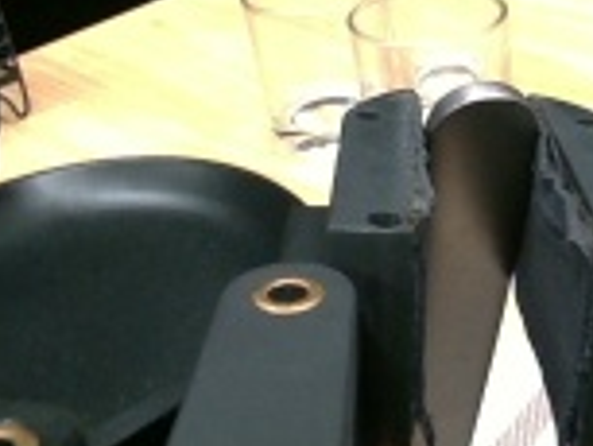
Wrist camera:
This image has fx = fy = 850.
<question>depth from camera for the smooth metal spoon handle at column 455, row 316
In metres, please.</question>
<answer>~0.116 m</answer>
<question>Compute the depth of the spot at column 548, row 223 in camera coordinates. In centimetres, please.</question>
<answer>~9.3 cm</answer>
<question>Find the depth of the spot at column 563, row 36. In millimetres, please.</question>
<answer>~524 mm</answer>
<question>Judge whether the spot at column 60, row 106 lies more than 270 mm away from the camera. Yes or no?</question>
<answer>Yes</answer>
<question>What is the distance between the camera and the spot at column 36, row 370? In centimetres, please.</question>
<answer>~32.1 cm</answer>
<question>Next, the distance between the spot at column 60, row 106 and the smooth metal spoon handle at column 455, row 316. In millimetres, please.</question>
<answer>~472 mm</answer>
